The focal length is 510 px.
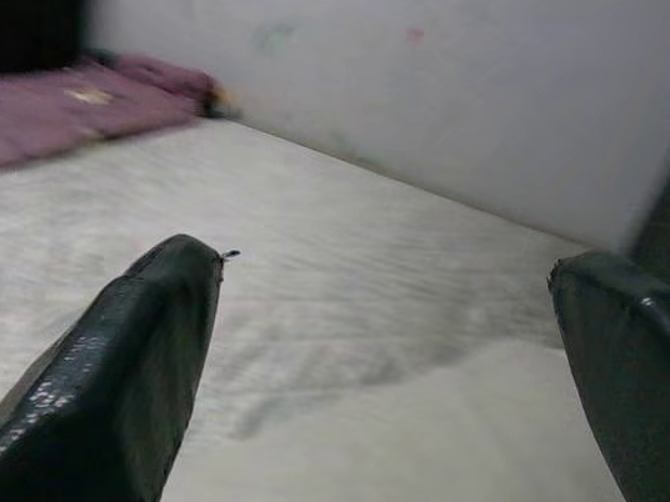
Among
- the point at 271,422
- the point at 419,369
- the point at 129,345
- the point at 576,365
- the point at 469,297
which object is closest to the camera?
the point at 129,345

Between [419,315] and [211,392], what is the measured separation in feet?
1.261

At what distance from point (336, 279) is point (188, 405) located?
2.652 feet

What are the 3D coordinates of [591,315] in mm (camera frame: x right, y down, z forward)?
(44, 11, 86)

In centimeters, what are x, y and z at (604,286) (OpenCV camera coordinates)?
(4.4, 0.6, 8.1)

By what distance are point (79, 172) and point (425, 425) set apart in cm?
91.4

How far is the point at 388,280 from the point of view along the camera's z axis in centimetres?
93.6

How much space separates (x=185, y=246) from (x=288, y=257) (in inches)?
32.92

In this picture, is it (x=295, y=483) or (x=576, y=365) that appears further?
(x=295, y=483)

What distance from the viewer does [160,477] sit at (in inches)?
3.08

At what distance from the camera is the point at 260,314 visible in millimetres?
765

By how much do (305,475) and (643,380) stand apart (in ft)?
1.102

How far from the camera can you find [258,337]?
2.345ft

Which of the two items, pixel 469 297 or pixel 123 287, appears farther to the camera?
pixel 469 297

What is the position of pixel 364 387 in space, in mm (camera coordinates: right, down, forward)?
(40, 182, 678)

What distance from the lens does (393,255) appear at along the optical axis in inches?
40.44

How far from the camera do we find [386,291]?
900 millimetres

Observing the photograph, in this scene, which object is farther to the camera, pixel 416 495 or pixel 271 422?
pixel 271 422

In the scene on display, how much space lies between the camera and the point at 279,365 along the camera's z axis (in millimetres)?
677

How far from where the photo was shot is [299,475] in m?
0.369

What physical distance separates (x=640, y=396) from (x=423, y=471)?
0.339 meters

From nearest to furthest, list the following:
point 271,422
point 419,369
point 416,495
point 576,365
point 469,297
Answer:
point 576,365, point 416,495, point 271,422, point 419,369, point 469,297

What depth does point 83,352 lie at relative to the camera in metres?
0.061
